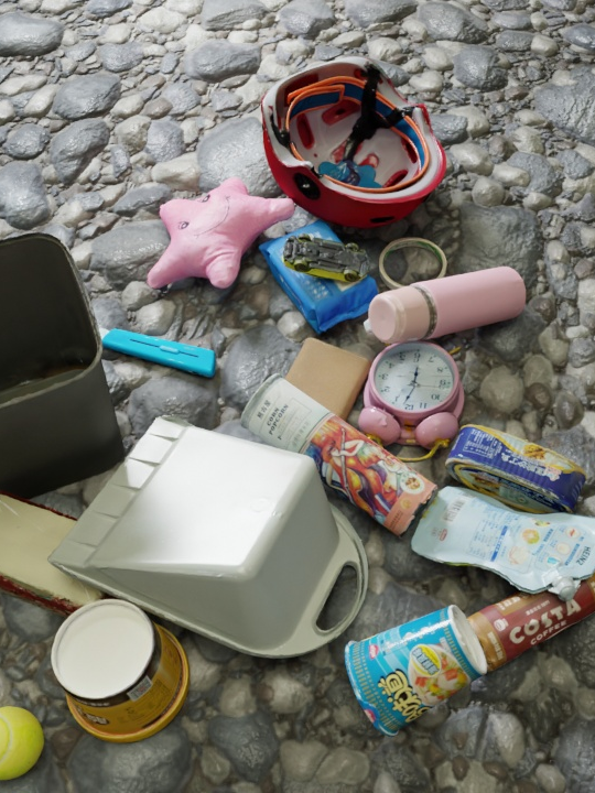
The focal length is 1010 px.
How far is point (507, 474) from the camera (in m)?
1.073
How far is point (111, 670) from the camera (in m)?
0.896
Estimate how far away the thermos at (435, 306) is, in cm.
118.1
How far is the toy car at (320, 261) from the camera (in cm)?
120.2
